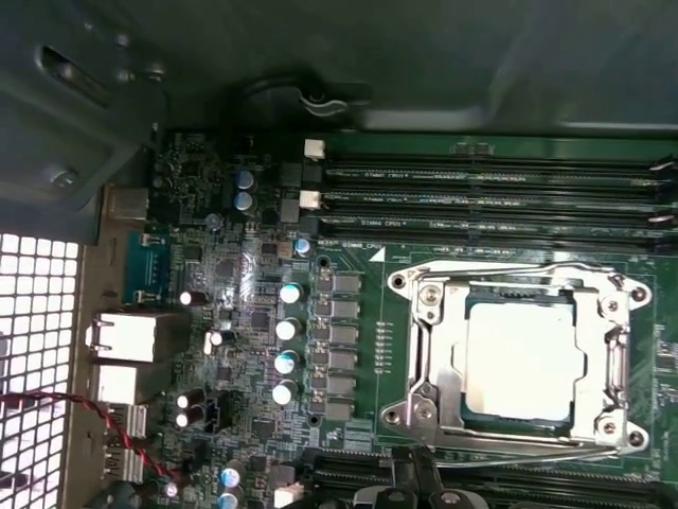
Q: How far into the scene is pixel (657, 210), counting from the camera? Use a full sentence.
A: The distance between the lens and pixel (657, 210) is 162 mm.
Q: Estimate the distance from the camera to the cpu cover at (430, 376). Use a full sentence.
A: Along the camera's viewing axis, the cpu cover at (430, 376) is 166 mm out.
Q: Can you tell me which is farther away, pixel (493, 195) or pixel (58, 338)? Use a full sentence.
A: For pixel (493, 195) versus pixel (58, 338), the deeper object is pixel (493, 195).
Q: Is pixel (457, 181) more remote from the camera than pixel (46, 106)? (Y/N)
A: Y.
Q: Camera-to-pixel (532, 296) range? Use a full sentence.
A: Pixel (532, 296) has a depth from the camera of 164 mm.
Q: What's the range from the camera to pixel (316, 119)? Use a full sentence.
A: Pixel (316, 119) lies at roughly 174 mm from the camera.
